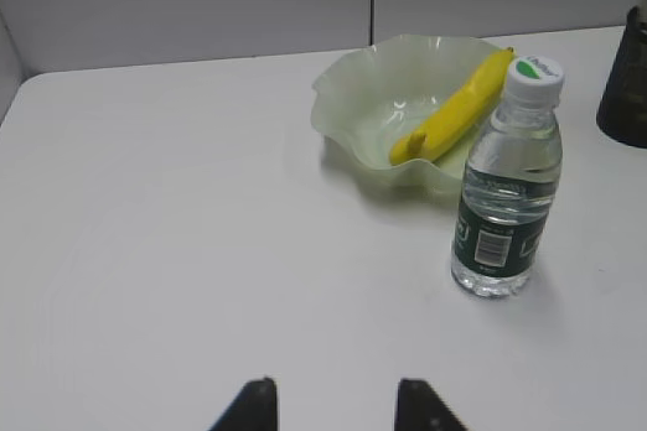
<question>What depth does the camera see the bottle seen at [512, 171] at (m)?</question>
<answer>approx. 0.365m</answer>
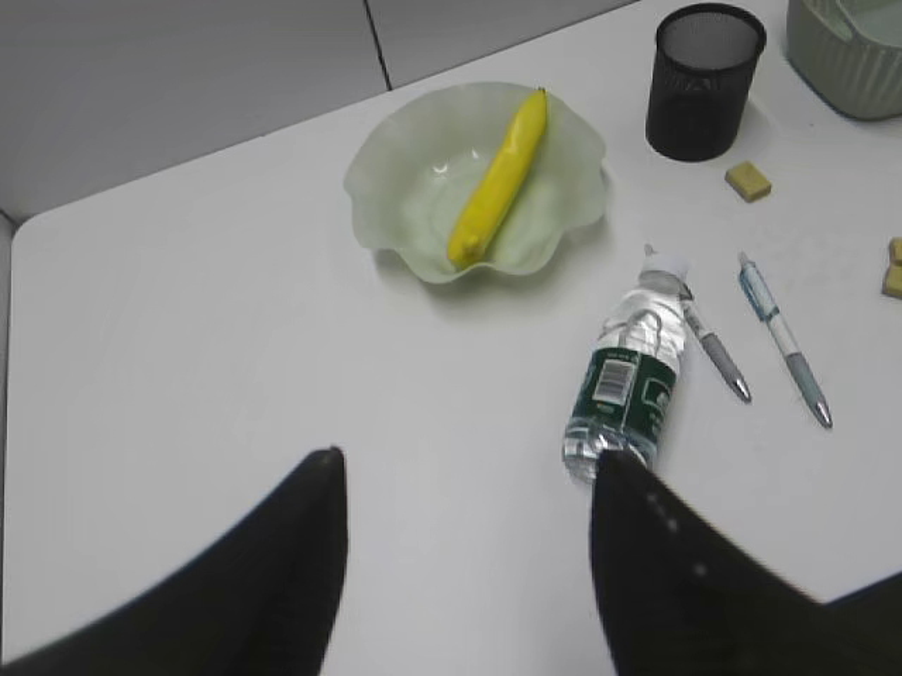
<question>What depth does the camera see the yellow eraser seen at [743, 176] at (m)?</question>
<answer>approx. 0.576m</answer>
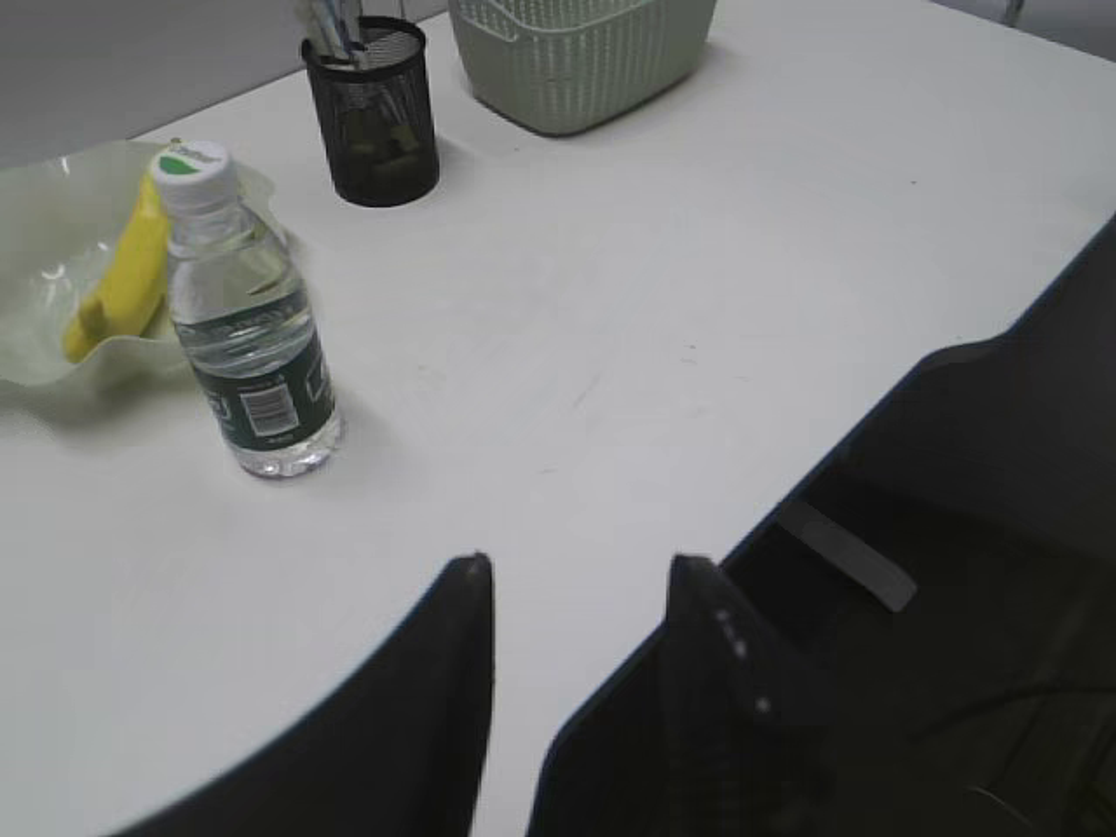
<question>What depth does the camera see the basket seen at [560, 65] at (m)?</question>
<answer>approx. 0.617m</answer>
